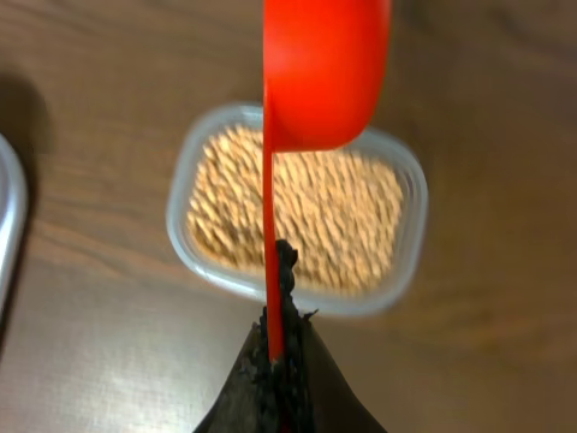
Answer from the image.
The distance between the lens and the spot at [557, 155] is 32.7 cm.
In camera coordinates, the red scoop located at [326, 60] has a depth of 8.6 cm.
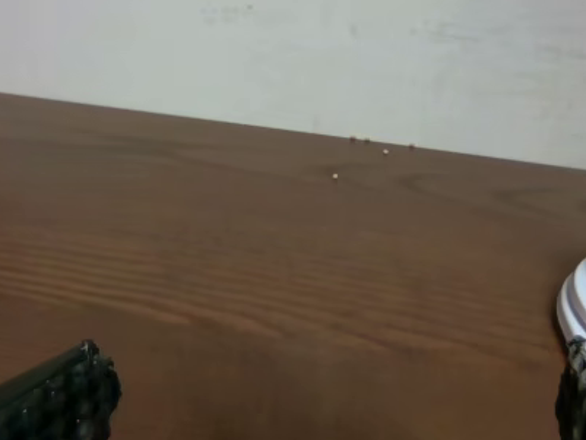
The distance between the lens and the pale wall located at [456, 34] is 52.3 cm.
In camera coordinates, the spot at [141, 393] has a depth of 27.9 cm.
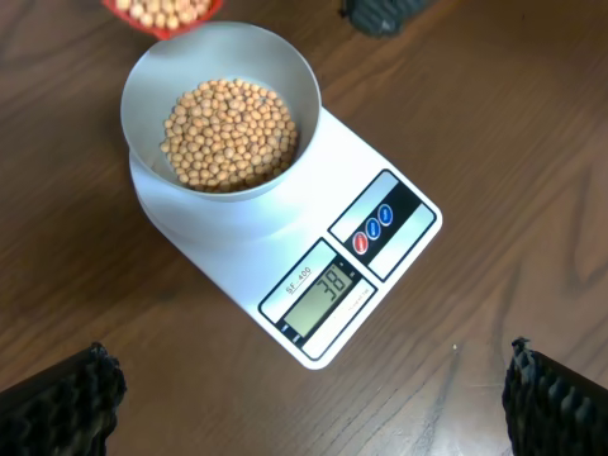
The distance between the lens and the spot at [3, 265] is 30.0 cm.
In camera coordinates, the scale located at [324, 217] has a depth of 29.7 cm.
